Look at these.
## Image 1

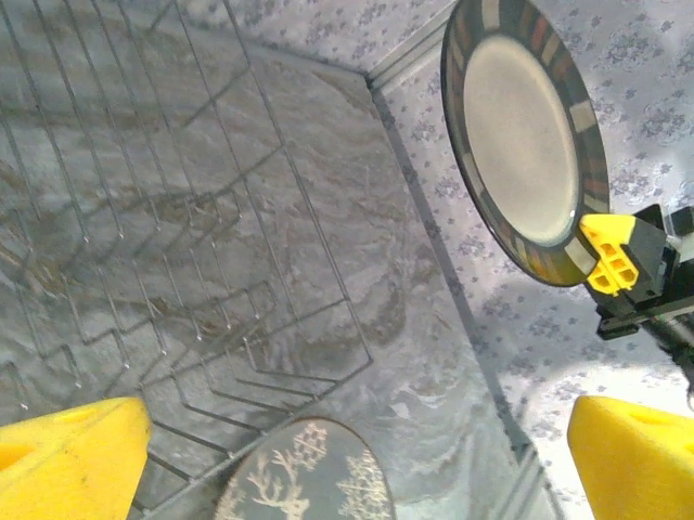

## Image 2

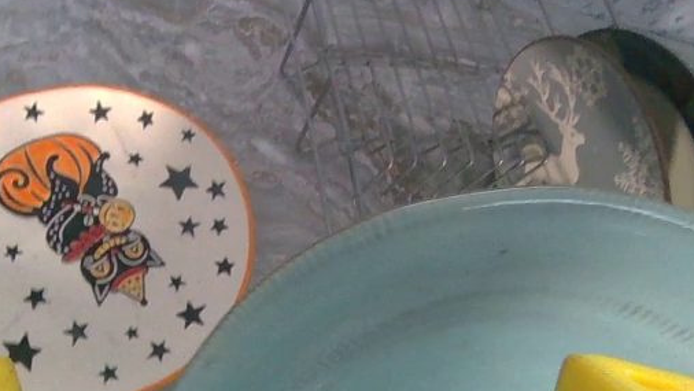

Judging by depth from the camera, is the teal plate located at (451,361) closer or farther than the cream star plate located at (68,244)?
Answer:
closer
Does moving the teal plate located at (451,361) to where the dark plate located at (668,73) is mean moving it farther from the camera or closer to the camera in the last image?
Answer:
farther
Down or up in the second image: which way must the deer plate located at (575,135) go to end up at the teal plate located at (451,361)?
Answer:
down
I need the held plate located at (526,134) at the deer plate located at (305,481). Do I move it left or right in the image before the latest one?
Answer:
left
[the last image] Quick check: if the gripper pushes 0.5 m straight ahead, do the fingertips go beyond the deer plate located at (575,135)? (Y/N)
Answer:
Y
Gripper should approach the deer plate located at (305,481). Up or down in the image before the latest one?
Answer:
down
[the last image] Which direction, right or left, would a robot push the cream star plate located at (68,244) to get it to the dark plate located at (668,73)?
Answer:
right
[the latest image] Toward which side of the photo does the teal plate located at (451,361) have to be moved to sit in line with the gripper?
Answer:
left
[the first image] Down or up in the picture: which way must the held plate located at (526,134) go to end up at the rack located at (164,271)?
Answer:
down
